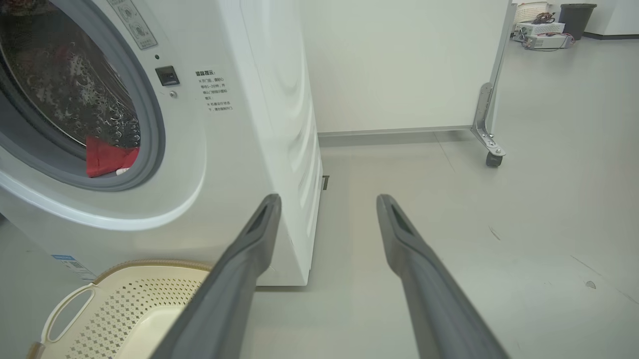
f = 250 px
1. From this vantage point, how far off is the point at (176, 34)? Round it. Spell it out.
twenty-three centimetres
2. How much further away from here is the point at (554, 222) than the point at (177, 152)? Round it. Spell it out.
twenty-five centimetres
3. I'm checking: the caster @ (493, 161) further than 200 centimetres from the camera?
nope
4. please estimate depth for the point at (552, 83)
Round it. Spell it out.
one hundred twenty-nine centimetres
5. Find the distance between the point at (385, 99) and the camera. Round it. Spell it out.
eighty-six centimetres
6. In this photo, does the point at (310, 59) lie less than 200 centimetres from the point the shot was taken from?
yep
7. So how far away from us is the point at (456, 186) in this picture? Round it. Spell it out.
seventy-five centimetres
